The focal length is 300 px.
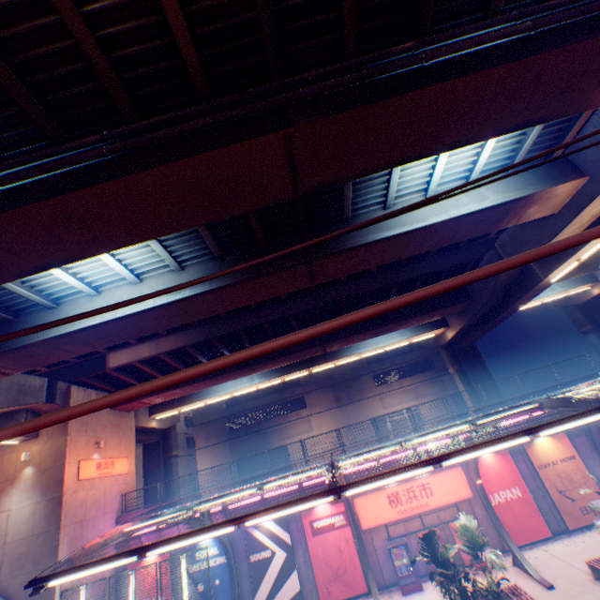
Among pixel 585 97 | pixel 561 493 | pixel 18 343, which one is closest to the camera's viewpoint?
pixel 585 97

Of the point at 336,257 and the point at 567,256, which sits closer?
the point at 336,257

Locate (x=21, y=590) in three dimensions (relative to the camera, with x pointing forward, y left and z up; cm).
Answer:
(1461, 1358, -1413)

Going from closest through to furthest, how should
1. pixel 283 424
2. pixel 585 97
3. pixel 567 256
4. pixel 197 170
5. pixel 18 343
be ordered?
pixel 197 170, pixel 585 97, pixel 18 343, pixel 567 256, pixel 283 424

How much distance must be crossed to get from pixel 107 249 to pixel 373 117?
7.89 meters

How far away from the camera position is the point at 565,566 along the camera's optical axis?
13.6 m

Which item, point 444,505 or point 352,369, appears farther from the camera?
point 352,369

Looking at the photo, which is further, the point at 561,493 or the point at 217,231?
the point at 561,493

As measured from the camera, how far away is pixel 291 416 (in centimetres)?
4006

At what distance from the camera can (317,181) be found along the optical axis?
27.4 ft

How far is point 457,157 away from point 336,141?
646 centimetres

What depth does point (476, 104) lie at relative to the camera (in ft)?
24.8

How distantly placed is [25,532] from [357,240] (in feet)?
73.3

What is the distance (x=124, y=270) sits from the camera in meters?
11.2

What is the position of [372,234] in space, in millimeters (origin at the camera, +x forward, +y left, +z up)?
(11789, -2855, 2560)

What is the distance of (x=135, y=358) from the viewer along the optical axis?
1922 cm

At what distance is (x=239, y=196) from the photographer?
8094mm

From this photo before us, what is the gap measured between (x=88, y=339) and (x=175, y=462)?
22584 mm

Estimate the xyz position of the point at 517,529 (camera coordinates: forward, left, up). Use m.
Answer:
(16.47, -11.91, -12.58)

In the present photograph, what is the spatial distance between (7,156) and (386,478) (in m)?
11.8

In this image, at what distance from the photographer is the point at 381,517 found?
1733 centimetres

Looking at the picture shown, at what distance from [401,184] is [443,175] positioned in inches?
66.5

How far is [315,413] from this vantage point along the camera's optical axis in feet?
131
